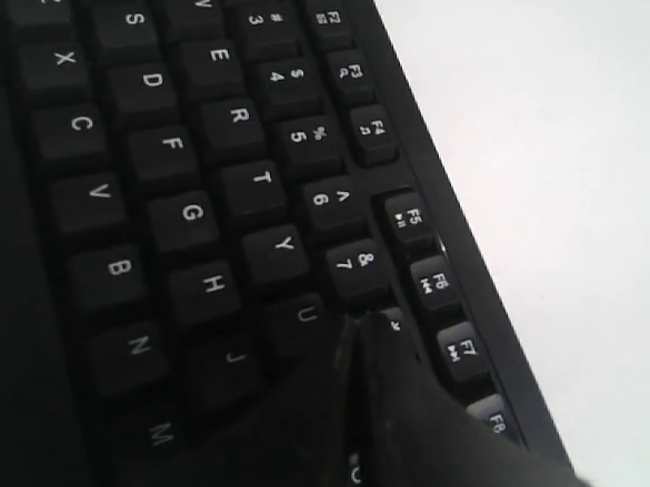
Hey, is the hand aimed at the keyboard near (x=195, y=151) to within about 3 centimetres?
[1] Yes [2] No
[2] No
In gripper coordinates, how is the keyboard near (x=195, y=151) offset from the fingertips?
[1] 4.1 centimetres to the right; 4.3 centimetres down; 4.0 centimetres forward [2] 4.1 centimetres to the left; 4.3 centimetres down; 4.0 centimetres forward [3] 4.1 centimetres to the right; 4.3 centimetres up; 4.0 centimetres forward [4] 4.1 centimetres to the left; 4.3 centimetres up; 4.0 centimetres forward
[4] 4.1 centimetres to the left; 4.3 centimetres up; 4.0 centimetres forward
